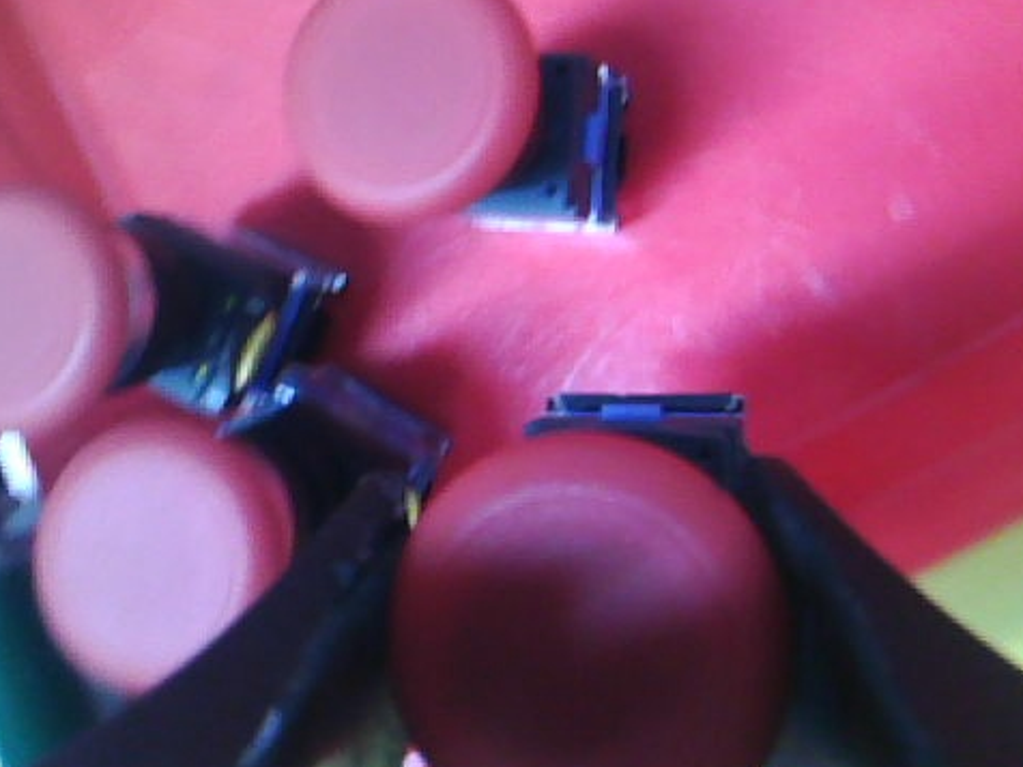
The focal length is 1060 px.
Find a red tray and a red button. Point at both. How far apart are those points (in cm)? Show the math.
Red tray: pixel (916, 46), depth ≈ 20.7 cm
Red button: pixel (587, 641), depth ≈ 8.6 cm
Offset in the image plane ≈ 9.8 cm
Depth offset = 20.7 - 8.6 = 12.1 cm
Straight-line distance = sqrt(offset in the image plane^2 + depth offset^2) = sqrt(9.8^2 + 12.1^2) = 15.6 cm
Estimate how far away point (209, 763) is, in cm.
6.5
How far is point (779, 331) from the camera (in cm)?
20.9
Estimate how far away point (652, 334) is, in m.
0.216
